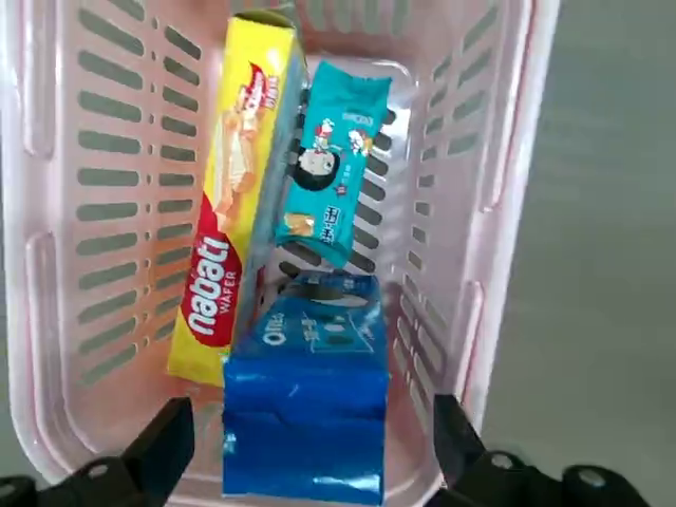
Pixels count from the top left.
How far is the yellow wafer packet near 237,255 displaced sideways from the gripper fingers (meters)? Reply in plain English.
Laterally, the yellow wafer packet near 237,255 lies away from the gripper tips by 0.046 meters to the left.

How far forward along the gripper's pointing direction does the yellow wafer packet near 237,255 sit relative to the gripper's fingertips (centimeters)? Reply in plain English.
Only counting the approach direction, the yellow wafer packet near 237,255 is forward of the fingertip plane by 6.6 centimeters.

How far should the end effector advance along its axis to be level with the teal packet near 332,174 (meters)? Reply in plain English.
The along-axis distance from the fingertips to the teal packet near 332,174 works out to 0.121 meters.

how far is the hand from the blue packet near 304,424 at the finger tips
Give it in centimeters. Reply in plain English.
The distance separating the blue packet near 304,424 from the fingertips is 1.4 centimeters.

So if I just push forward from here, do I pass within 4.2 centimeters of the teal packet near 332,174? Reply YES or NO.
NO

